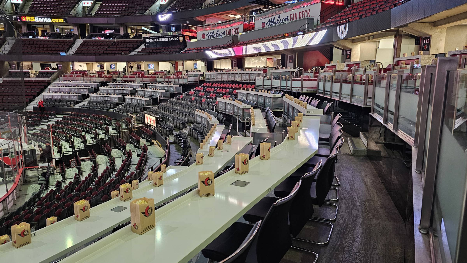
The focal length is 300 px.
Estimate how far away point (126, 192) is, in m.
2.955
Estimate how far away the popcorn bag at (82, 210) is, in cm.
243.6
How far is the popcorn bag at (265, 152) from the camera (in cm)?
364.6
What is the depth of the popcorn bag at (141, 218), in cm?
196.3
